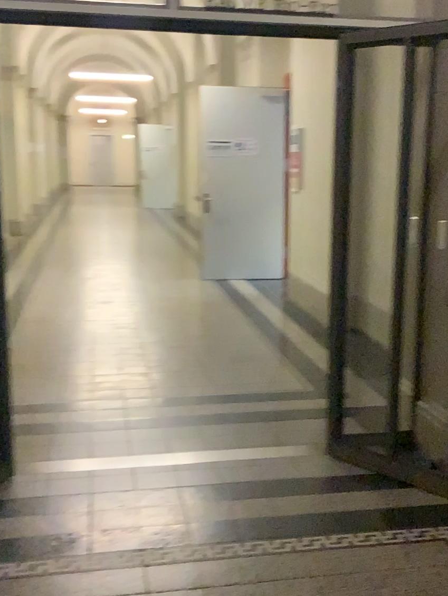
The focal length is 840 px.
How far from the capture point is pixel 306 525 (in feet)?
11.5

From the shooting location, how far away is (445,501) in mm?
3730

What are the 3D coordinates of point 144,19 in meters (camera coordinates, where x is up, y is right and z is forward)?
(1.28, -0.36, 3.89)

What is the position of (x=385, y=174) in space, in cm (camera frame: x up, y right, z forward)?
(72, 94, 482)

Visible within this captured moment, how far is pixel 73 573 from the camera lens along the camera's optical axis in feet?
10.3

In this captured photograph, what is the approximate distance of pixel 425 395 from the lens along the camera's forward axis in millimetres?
4350

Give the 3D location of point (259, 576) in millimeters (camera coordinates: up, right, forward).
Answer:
(-1025, 130, 3078)

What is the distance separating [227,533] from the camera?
11.3ft

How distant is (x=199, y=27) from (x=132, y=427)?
2154mm

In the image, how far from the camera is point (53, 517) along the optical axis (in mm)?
3599

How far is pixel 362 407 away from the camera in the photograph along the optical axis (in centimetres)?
436

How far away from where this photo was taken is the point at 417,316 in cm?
440

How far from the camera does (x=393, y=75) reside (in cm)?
465
